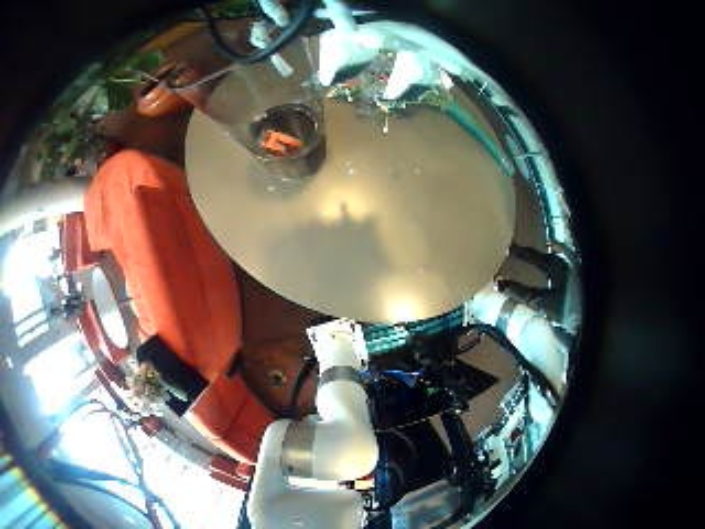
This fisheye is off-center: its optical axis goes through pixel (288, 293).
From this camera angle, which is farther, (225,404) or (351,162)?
(225,404)

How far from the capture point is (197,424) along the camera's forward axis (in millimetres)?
868

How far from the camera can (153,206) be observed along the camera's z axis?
552 millimetres

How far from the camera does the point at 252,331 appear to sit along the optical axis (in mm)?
1219

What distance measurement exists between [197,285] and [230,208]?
567mm

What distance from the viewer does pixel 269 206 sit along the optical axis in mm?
296

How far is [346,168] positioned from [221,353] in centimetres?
102.6

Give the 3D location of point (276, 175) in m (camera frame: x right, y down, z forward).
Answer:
(-0.019, -0.209, 0.253)

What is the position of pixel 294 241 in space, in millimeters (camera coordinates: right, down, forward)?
(13, -100, 307)

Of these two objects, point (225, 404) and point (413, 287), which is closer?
point (413, 287)

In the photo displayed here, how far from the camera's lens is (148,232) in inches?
21.10

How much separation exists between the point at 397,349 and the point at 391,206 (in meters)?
0.37

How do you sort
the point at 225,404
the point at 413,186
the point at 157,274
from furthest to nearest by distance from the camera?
the point at 225,404
the point at 157,274
the point at 413,186

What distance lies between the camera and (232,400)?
122.0 cm

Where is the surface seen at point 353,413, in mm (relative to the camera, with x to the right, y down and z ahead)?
(98, 179, 201)

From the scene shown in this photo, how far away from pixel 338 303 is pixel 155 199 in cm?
88.9

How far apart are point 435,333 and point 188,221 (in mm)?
1119

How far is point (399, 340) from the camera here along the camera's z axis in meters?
0.39

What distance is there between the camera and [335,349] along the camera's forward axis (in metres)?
0.36

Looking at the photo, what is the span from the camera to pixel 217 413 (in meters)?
1.03

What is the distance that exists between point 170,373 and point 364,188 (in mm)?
926

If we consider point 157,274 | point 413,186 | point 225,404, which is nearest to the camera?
point 413,186

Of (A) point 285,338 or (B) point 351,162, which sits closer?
(B) point 351,162
